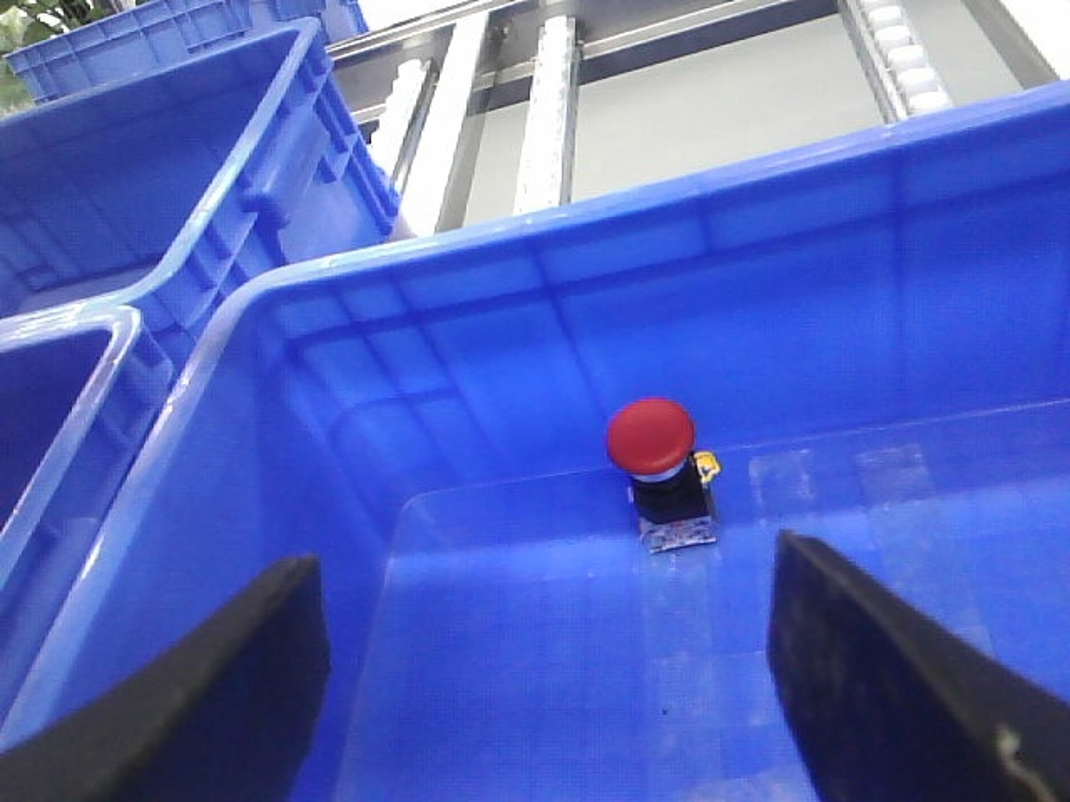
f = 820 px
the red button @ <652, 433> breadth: 1.5 inches
